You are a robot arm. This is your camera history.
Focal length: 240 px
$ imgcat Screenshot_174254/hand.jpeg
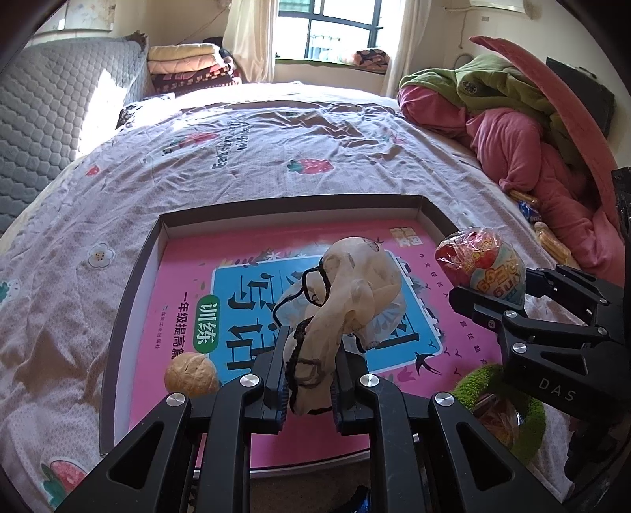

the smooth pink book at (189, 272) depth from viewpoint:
200 millimetres.
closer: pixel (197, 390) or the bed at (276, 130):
Pixel (197, 390).
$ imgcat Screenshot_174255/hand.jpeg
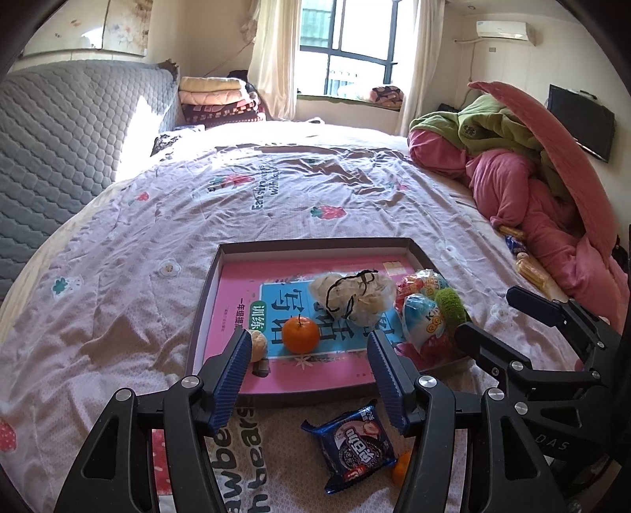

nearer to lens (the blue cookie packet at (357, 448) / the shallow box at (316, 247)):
The blue cookie packet.
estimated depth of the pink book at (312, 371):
223 millimetres.
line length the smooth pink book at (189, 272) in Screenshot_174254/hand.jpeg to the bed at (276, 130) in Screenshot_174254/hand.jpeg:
395 millimetres.
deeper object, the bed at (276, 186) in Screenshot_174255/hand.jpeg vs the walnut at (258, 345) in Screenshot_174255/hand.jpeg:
The bed.
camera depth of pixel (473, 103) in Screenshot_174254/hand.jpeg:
525 millimetres.
